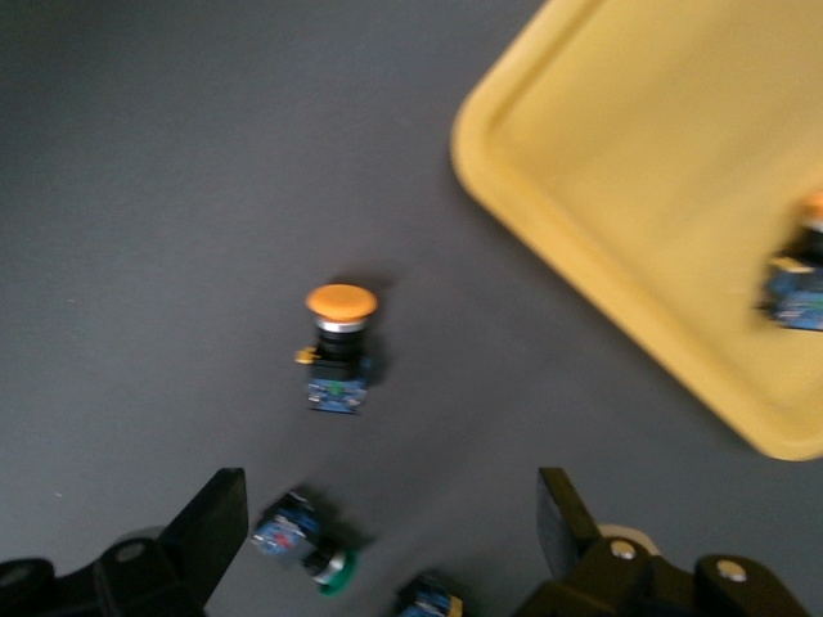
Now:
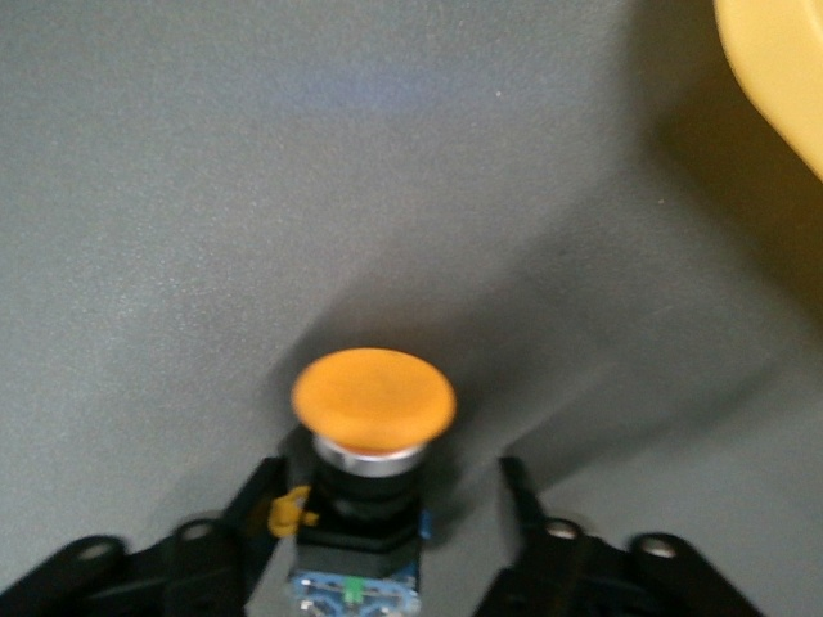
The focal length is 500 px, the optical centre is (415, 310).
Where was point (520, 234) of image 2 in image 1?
[409, 234]
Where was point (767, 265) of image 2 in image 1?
[516, 247]
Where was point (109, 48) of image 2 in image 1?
[237, 158]
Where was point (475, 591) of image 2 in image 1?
[399, 408]
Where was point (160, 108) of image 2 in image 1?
[257, 181]
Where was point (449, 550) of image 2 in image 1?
[385, 385]
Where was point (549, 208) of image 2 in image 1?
[421, 223]
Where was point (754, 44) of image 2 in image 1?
[470, 175]
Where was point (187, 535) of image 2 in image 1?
on the gripper
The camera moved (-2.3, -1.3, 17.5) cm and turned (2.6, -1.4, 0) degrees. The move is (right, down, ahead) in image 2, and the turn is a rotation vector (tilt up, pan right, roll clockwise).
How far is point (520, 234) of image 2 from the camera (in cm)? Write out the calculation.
Match in image 1: (409, 234)
Lens distortion: small
With the camera's turn undone = (409, 234) rotated by (-2.6, 1.4, 0) degrees = (421, 257)
Parallax in x = 421 - 520 = -99 px
Pixels from centre = 421 - 415 = 6 px
Depth = (focal length · move right - pixels from centre · move ahead) / parallax = (500 · (-2.3) - 6 · 17.5) / (-99) = (-1150 - 105) / (-99) = -1255 / (-99) = 12.7 cm
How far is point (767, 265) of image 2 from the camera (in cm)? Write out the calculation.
Match in image 1: (516, 247)
Lens distortion: small
With the camera's turn undone = (516, 247) rotated by (-2.6, 1.4, 0) degrees = (528, 270)
Parallax in x = 528 - 767 = -239 px
Pixels from centre = 528 - 415 = 113 px
Depth = (focal length · move right - pixels from centre · move ahead) / parallax = (500 · (-2.3) - 113 · 17.5) / (-239) = (-1150 - 1977.5) / (-239) = -3127.5 / (-239) = 13.1 cm
